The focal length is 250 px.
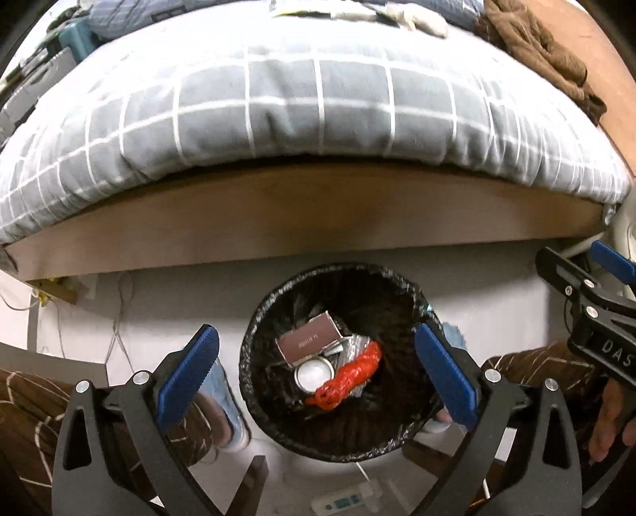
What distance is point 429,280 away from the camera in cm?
60.3

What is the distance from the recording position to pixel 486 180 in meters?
0.21

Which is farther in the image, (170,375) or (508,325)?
(508,325)

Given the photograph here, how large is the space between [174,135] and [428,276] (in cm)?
63.3

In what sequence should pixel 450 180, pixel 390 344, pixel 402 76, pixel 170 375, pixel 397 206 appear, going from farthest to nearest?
pixel 390 344
pixel 397 206
pixel 450 180
pixel 402 76
pixel 170 375

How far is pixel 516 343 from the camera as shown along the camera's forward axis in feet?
1.77

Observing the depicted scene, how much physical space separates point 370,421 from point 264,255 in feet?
0.97

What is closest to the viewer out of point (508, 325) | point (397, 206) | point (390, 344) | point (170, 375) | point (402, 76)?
point (170, 375)

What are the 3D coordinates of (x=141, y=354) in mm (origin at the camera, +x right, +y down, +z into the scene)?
(-462, 249, 494)

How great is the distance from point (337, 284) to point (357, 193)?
0.593ft

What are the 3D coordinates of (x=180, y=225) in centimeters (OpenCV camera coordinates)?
(-15.0, -3.9, 24.0)

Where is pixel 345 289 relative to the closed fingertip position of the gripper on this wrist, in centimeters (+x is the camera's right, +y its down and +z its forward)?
(4.8, 1.1, 26.0)

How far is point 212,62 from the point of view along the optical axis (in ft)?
0.38

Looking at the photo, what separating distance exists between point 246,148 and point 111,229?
219 mm

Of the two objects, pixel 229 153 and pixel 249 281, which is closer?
pixel 229 153

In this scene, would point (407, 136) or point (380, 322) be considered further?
point (380, 322)

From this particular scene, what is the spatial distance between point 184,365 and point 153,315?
60.7 centimetres

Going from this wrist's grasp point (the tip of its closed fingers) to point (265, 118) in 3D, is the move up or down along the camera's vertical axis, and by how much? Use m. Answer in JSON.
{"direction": "up", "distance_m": 0.123}

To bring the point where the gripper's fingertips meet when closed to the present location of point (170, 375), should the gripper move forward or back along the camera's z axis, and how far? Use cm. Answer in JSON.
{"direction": "back", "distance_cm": 6.3}

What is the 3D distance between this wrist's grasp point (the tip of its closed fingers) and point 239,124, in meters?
0.13

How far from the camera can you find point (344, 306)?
0.44m

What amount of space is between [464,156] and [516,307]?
71.4 cm

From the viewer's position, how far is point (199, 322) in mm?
537

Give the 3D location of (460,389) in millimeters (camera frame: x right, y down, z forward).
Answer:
(49, 44, 63)

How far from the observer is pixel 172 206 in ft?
0.69

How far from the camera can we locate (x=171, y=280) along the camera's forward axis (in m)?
0.57

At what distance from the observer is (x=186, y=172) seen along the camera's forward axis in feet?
0.61
